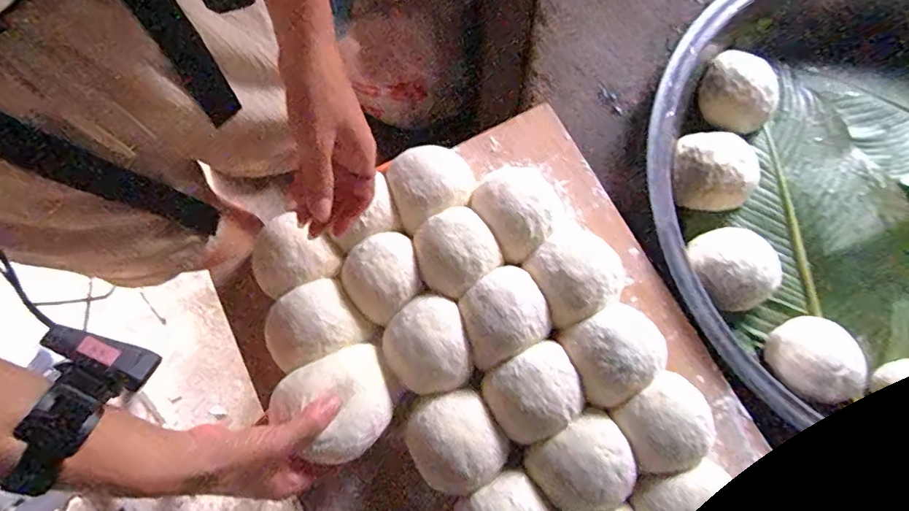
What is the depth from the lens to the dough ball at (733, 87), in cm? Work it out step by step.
Opposite edges: (738, 50), (738, 134)
Real size parallel to the image plane ≈ 10.1 cm
Apparent size = 134 − 50 = 84 px
Focal length ≈ 500 px
Depth = focal length × real size ÷ apparent size = 500 × 10.1 ÷ 84 = 60.1 cm
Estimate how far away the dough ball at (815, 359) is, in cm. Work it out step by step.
Opposite edges: (763, 357), (866, 357)
Real size parallel to the image plane ≈ 10.8 cm
Apparent size = 866 − 763 = 103 px
Depth = focal length × real size ÷ apparent size = 500 × 10.8 ÷ 103 = 52.4 cm
